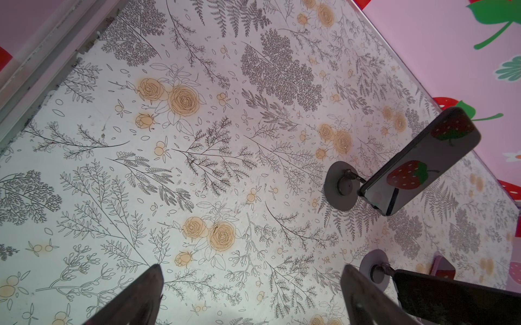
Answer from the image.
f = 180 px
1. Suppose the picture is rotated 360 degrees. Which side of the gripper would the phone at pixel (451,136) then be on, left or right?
Right
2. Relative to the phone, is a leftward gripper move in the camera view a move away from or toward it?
Away from
